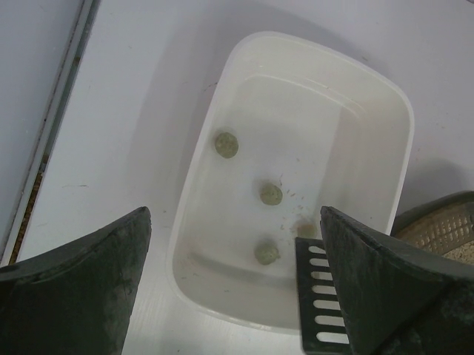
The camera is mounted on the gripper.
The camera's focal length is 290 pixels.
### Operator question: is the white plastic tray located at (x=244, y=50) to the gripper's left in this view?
Nope.

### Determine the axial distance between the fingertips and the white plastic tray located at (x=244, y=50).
0.265 m.

